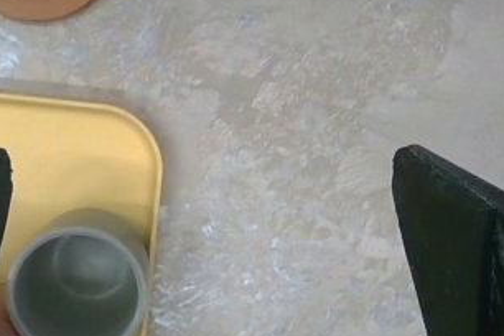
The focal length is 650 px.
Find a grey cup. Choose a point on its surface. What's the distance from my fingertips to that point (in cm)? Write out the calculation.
Where the fingertips would meet: pixel (200, 158), depth ~ 15.0 cm
Grey cup: pixel (79, 282), depth ~ 35.1 cm
Ahead = object depth - fingertip depth = 35.1 - 15.0 = 20.1 cm
Right of the fingertips ~ -6.7 cm
Down from the fingertips ~ 8.9 cm
Total distance = sqrt(ahead**2 + right**2 + down**2) = sqrt(20.1**2 + (-6.7)**2 + 8.9**2) = 23.0 cm
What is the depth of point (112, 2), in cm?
34.6
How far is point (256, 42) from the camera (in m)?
0.35
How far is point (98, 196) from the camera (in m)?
0.35
